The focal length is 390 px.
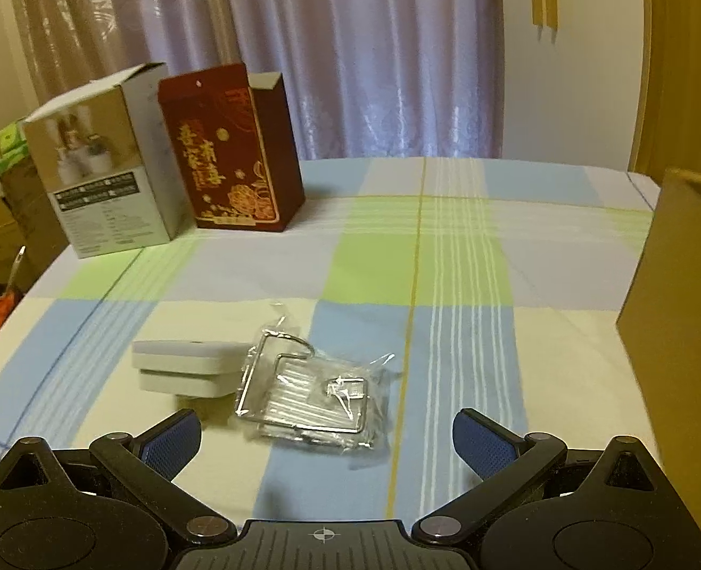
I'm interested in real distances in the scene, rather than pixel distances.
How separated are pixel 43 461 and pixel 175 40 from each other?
1388mm

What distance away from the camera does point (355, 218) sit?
0.384 metres

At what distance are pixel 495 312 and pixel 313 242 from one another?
0.171m

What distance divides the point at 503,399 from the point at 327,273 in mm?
169

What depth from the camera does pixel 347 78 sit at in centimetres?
118.3

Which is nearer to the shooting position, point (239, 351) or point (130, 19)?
point (239, 351)

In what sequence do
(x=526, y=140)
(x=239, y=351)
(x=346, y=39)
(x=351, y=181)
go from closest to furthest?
(x=239, y=351) < (x=351, y=181) < (x=526, y=140) < (x=346, y=39)

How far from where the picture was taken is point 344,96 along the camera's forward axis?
122.6cm

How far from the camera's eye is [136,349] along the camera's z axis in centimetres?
19.7

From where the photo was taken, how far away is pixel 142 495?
5.9 centimetres

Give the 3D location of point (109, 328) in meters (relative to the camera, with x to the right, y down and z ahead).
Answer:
(-0.203, 0.034, 0.292)

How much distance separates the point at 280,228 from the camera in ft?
1.218

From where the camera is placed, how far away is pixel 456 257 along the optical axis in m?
0.323

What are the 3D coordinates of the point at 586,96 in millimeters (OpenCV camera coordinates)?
(421, -341, 561)

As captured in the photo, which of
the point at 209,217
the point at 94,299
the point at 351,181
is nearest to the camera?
the point at 94,299

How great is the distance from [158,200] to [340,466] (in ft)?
1.004

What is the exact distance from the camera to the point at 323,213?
395 millimetres

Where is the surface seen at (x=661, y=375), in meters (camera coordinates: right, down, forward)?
(0.185, 0.048, 0.177)

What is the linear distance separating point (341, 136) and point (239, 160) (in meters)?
1.060

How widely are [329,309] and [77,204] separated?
29.3 centimetres

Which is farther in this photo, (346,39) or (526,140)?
(346,39)

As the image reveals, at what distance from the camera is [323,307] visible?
0.948 feet
